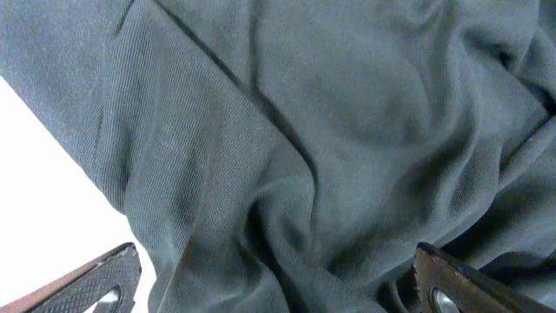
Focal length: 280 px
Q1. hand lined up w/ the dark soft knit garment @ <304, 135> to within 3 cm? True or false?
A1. true

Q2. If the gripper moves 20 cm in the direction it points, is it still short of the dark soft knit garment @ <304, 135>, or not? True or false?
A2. false

